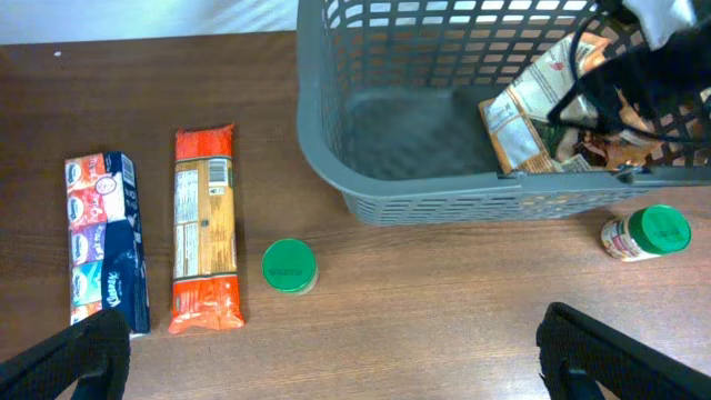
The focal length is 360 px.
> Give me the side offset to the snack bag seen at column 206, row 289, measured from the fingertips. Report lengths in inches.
8.0 inches to the left
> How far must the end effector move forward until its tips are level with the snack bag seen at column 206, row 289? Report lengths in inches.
12.3 inches
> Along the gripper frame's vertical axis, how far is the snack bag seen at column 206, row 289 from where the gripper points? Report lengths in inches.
9.8 inches down
